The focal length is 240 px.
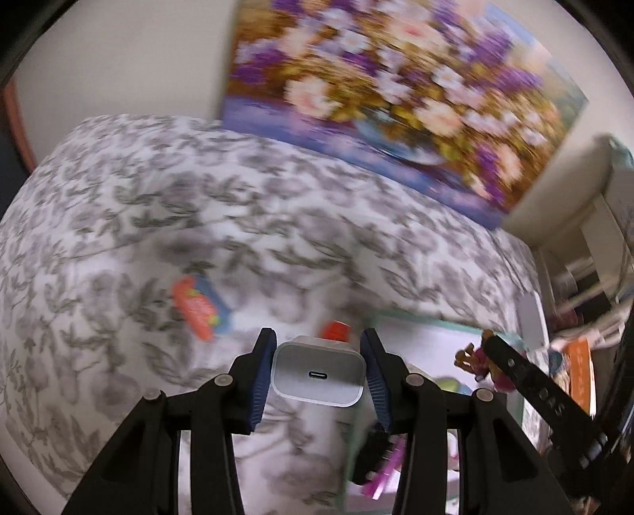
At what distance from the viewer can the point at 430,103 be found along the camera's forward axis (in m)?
0.275

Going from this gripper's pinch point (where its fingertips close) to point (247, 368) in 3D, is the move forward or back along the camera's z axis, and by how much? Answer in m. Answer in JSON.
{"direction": "back", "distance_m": 0.050}

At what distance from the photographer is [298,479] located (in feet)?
0.584

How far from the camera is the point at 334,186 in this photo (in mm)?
355

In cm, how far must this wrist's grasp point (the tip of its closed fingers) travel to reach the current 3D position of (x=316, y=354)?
3.3

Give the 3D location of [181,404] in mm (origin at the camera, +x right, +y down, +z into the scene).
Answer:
(-45, 44, 64)

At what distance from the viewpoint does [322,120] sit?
1.116ft

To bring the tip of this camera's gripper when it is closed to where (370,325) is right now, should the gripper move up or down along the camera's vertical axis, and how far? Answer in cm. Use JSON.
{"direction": "down", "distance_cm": 2.1}

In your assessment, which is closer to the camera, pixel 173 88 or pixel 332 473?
pixel 332 473

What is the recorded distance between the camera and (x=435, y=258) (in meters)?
0.340

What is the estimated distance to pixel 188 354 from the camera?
0.211 meters

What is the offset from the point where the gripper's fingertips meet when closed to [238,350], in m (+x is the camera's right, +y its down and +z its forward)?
(-0.077, 0.044, 0.096)

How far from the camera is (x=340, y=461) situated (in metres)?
0.194

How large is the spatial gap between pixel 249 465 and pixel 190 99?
60.0cm

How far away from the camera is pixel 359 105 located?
12.13 inches

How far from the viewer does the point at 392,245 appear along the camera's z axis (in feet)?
1.061

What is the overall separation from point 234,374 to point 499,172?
0.486 m

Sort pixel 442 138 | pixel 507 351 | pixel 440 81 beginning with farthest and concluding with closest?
pixel 442 138
pixel 440 81
pixel 507 351

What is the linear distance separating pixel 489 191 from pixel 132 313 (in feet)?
1.915

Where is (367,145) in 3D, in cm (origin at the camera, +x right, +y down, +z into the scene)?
(8.6, -21.0, 36.1)

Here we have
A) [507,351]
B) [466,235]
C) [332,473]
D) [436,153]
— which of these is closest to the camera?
[507,351]

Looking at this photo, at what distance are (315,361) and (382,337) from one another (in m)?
0.186

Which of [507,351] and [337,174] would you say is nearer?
[507,351]

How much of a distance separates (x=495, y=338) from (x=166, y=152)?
500 mm

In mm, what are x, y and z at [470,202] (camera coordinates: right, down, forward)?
(299, -135, 388)

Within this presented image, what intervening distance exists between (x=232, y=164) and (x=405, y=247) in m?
0.288

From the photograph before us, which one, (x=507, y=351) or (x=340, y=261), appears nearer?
(x=507, y=351)
